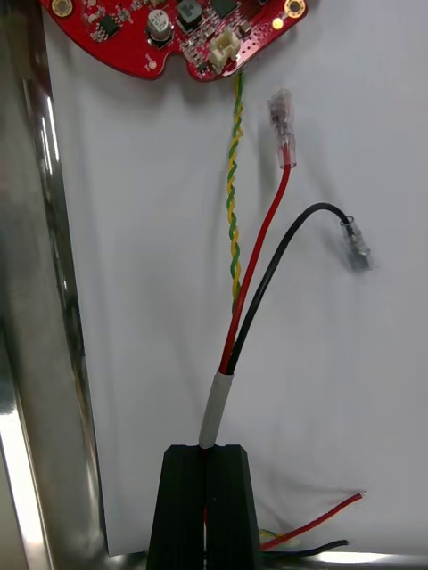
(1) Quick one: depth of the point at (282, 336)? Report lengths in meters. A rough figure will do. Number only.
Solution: 0.13
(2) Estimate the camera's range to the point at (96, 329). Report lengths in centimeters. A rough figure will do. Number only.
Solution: 14
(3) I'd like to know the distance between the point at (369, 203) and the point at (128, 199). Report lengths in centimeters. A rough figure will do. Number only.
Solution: 9
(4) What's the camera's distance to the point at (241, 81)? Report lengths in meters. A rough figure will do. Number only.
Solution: 0.12
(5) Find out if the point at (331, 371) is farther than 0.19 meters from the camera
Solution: no
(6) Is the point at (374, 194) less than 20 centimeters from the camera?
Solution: yes
